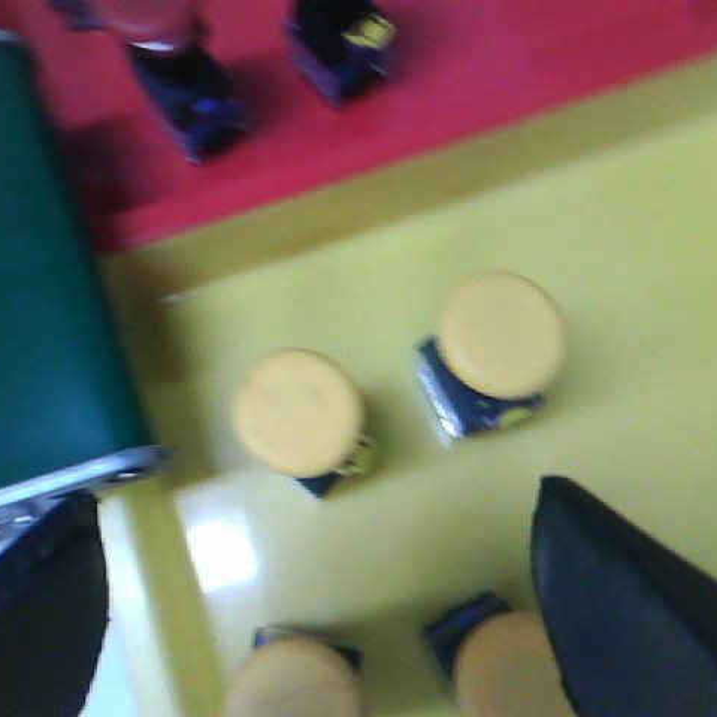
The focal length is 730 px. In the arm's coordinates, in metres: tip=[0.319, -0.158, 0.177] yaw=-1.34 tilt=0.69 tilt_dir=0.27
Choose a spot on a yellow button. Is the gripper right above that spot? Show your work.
Yellow button: pixel (501, 339)
Spot straight below the gripper: (343, 571)
Gap right in the image ≈ 0.050 m
Gap up in the image ≈ 0.063 m
Image right, in the arm's axes = (cos(yaw), sin(yaw)) = (cos(-1.34), sin(-1.34)) = (0.229, -0.973)
Image up, in the arm's axes = (-sin(yaw), cos(yaw)) = (0.973, 0.229)
Move = gap right × image right + gap up × image up = 0.050 × (0.229, -0.973) + 0.063 × (0.973, 0.229) = (0.073, -0.034) m
Target = tip + move = (0.319, -0.158) + (0.073, -0.034) = (0.392, -0.192) m
Length of the move = √(0.073² + (-0.034)²) = 0.081 m
Lined up (within 0.02 m)? 0.081 ≥ 0.02, so no
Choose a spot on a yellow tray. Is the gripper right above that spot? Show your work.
Yellow tray: pixel (640, 200)
Spot straight below the gripper: (343, 571)
Gap right in the image ≈ 0.129 m
Gap up in the image ≈ 0.147 m
Image right, in the arm's axes = (cos(yaw), sin(yaw)) = (cos(-1.34), sin(-1.34)) = (0.229, -0.973)
Image up, in the arm's axes = (-sin(yaw), cos(yaw)) = (0.973, 0.229)
Move = gap right × image right + gap up × image up = 0.129 × (0.229, -0.973) + 0.147 × (0.973, 0.229) = (0.173, -0.092) m
Target = tip + move = (0.319, -0.158) + (0.173, -0.092) = (0.492, -0.250) m
Length of the move = √(0.173² + (-0.092)²) = 0.196 m
Lined up (within 0.02 m)? 0.196 ≥ 0.02, so no
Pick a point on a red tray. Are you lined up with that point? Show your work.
Red tray: pixel (477, 63)
Spot straight below the gripper: (343, 571)
Gap right in the image ≈ 0.066 m
Gap up in the image ≈ 0.214 m
Image right, in the arm's axes = (cos(yaw), sin(yaw)) = (cos(-1.34), sin(-1.34)) = (0.229, -0.973)
Image up, in the arm's axes = (-sin(yaw), cos(yaw)) = (0.973, 0.229)
Move = gap right × image right + gap up × image up = 0.066 × (0.229, -0.973) + 0.214 × (0.973, 0.229) = (0.223, -0.015) m
Target = tip + move = (0.319, -0.158) + (0.223, -0.015) = (0.542, -0.173) m
Length of the move = √(0.223² + (-0.015)²) = 0.224 m
Lined up (within 0.02 m)? 0.224 ≥ 0.02, so no
